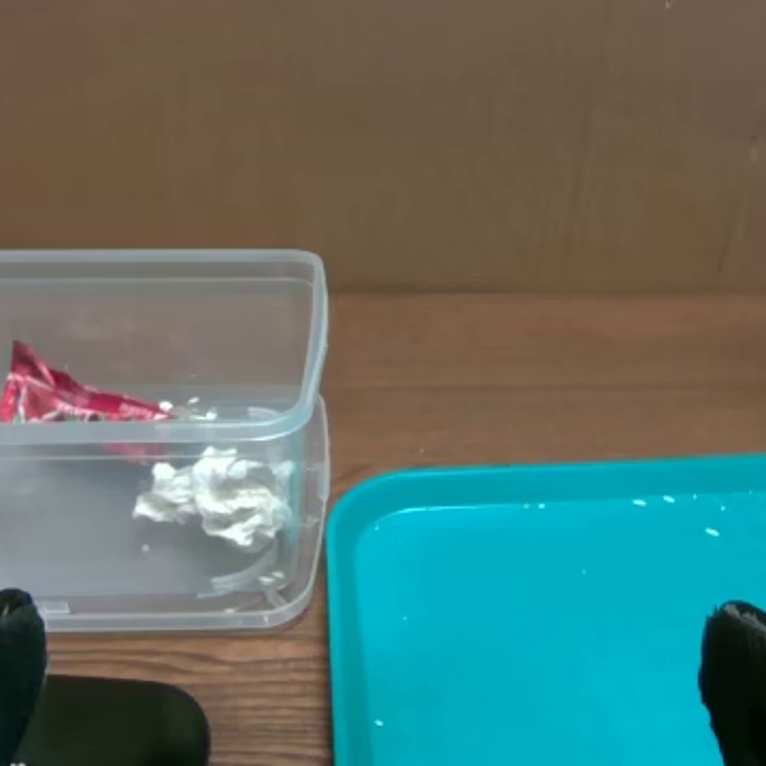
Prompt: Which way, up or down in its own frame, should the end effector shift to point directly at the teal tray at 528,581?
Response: down

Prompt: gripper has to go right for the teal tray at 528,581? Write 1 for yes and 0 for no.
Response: 1

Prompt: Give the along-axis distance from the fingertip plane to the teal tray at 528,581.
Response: approximately 0.179 metres

